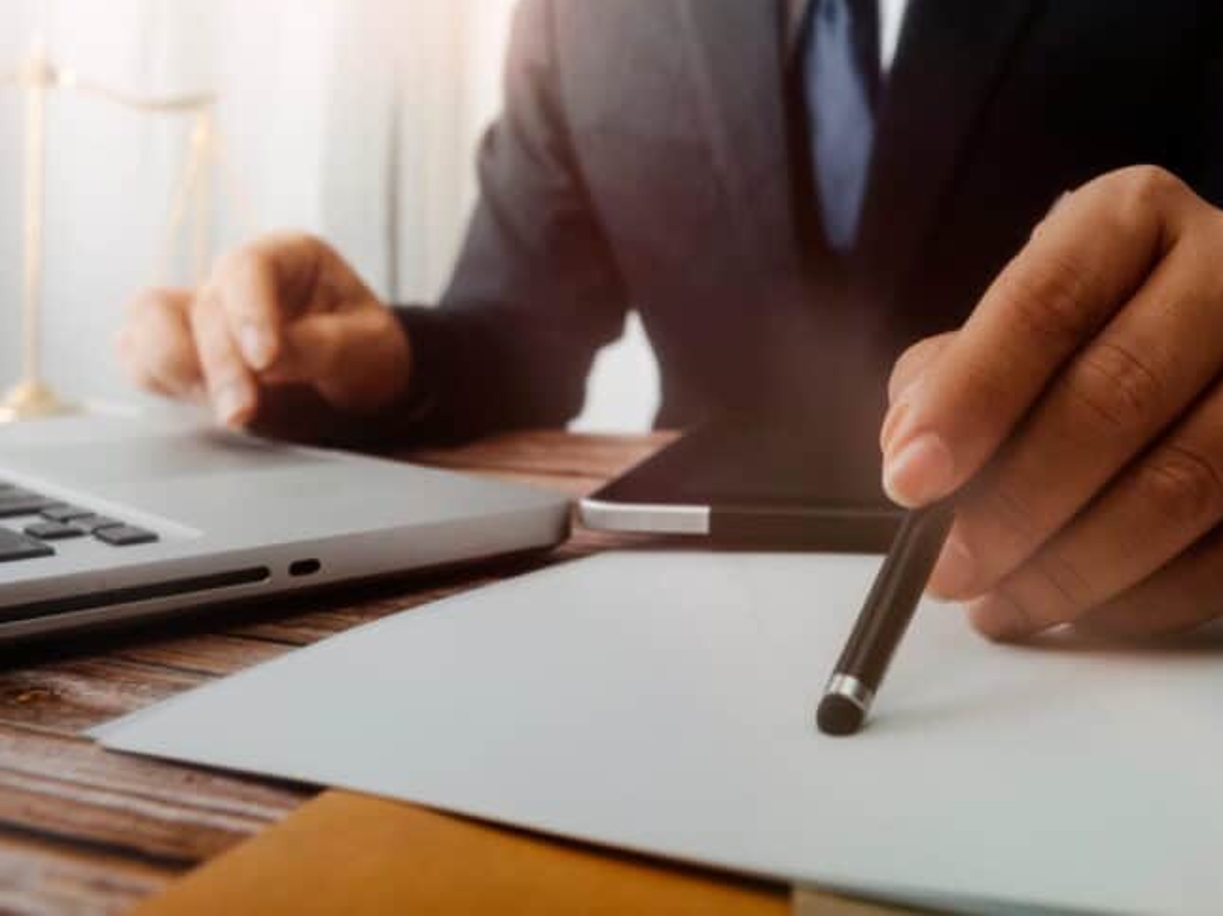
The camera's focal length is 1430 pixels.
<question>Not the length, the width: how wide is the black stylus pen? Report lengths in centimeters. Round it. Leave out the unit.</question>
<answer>1</answer>
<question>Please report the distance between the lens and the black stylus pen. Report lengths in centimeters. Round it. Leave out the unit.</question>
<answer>32</answer>
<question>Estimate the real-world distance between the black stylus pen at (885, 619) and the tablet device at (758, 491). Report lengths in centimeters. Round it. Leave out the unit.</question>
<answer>17</answer>
